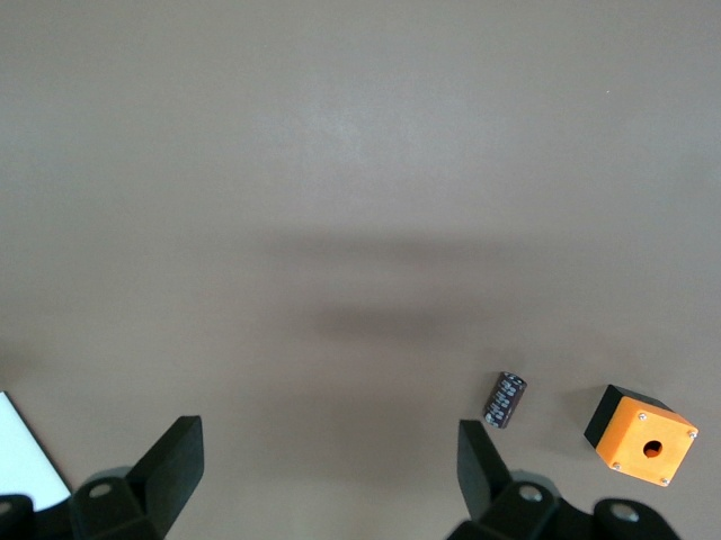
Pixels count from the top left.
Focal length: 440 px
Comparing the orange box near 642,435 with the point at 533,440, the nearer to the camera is the orange box near 642,435.
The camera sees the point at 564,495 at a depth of 22.4 inches.
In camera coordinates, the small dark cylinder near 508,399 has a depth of 20.1 inches.
